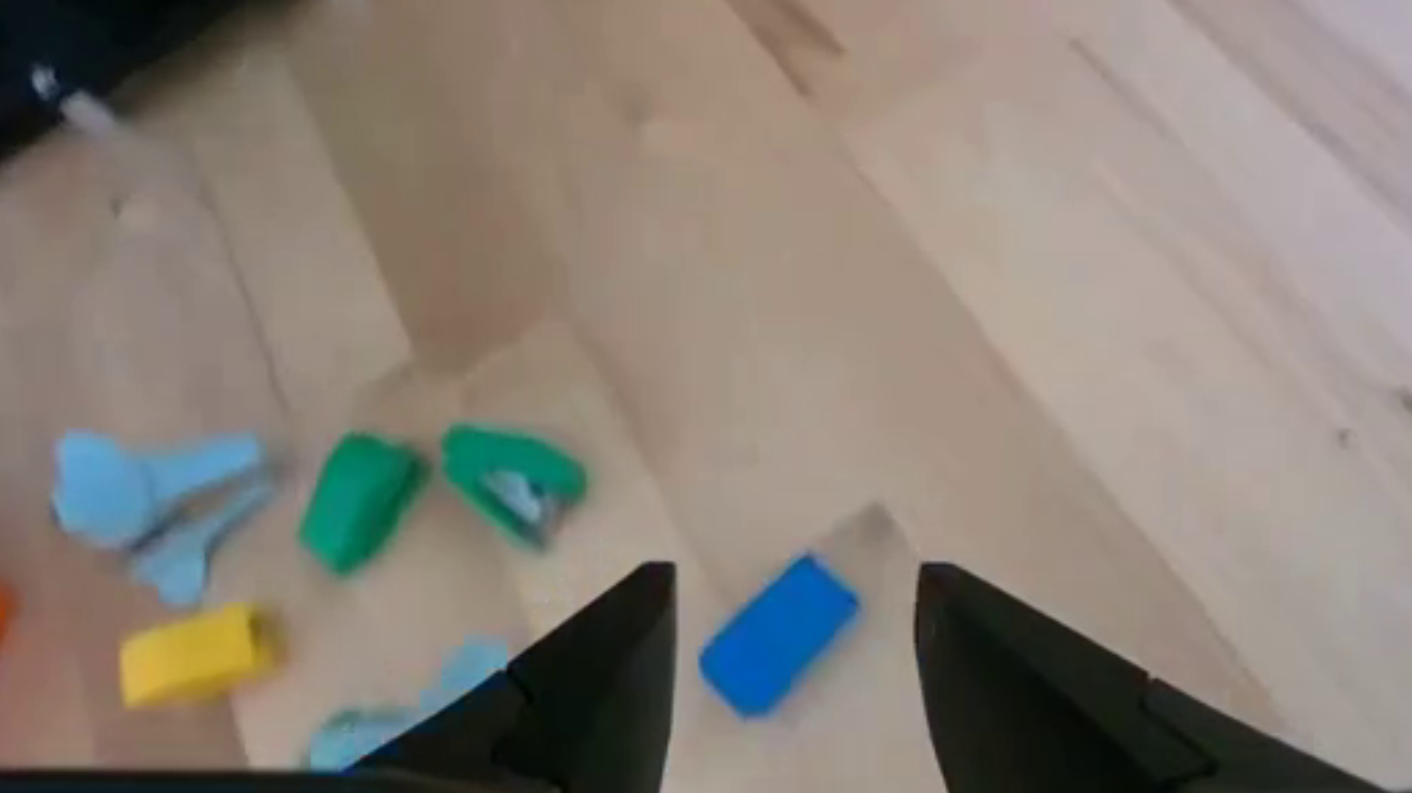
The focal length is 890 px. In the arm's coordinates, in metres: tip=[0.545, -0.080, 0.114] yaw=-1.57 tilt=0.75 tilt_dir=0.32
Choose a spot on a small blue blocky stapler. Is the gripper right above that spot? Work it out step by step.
Small blue blocky stapler: pixel (780, 633)
Where the gripper would land: (889, 685)
Offset right in the image ~ -0.022 m
Offset up in the image ~ 0.010 m
Image right, in the arm's axes = (cos(yaw), sin(yaw)) = (cos(-1.57), sin(-1.57)) = (0.001, -1.000)
Image up, in the arm's axes = (-sin(yaw), cos(yaw)) = (1.000, 0.001)
Move = offset right * image right + offset up * image up = -0.022 * (0.001, -1.000) + 0.010 * (1.000, 0.001) = (0.010, 0.022) m
New position = tip + move = (0.545, -0.080) + (0.010, 0.022) = (0.555, -0.058) m
Length of the move = sqrt(0.010**2 + 0.022**2) = 0.024 m
Lined up (within 0.02 m)? 0.024 >= 0.02, so no
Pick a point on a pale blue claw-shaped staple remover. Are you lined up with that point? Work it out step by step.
Pale blue claw-shaped staple remover: pixel (140, 483)
Where the gripper would land: (889, 685)
Offset right in the image ~ -0.194 m
Offset up in the image ~ 0.055 m
Image right, in the arm's axes = (cos(yaw), sin(yaw)) = (cos(-1.57), sin(-1.57)) = (0.001, -1.000)
Image up, in the arm's axes = (-sin(yaw), cos(yaw)) = (1.000, 0.001)
Move = offset right * image right + offset up * image up = -0.194 * (0.001, -1.000) + 0.055 * (1.000, 0.001) = (0.055, 0.194) m
New position = tip + move = (0.545, -0.080) + (0.055, 0.194) = (0.600, 0.114) m
Length of the move = sqrt(0.055**2 + 0.194**2) = 0.202 m
Lined up (within 0.02 m)? 0.202 >= 0.02, so no
